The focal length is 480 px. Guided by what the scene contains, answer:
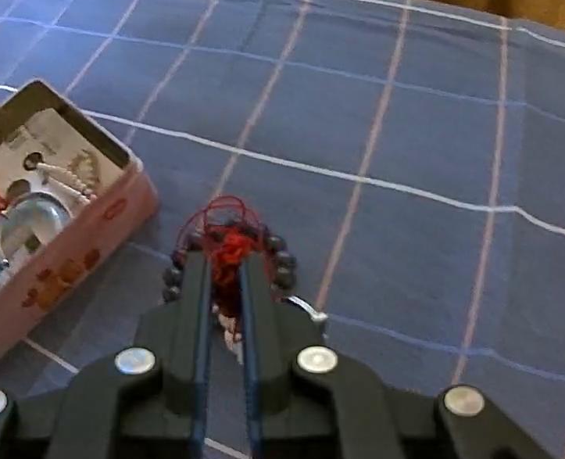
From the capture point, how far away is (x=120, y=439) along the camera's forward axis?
6.6 centimetres

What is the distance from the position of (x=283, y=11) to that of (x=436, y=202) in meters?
0.223

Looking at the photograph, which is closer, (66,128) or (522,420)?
(522,420)

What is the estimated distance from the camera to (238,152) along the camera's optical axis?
0.333 m

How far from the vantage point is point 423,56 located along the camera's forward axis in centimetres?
35.2

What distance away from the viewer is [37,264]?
257mm

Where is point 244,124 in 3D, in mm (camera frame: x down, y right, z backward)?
(-76, -28, -344)

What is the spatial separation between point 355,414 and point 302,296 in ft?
0.684

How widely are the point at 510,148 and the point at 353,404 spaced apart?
287 millimetres

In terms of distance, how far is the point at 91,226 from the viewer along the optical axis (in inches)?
10.90

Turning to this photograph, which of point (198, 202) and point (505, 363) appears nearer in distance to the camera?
point (505, 363)

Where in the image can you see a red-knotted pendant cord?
(230, 250)

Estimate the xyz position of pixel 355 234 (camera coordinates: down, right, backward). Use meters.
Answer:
(0.004, 0.045, -0.293)

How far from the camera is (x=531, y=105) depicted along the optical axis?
0.318 meters

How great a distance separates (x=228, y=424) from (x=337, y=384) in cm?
19.1

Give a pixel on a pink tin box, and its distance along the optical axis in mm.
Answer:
(46, 285), 272 mm

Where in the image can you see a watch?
[311,311]

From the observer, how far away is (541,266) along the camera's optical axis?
0.266m

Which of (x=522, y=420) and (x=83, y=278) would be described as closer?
(x=522, y=420)

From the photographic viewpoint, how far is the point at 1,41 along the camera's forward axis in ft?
1.429
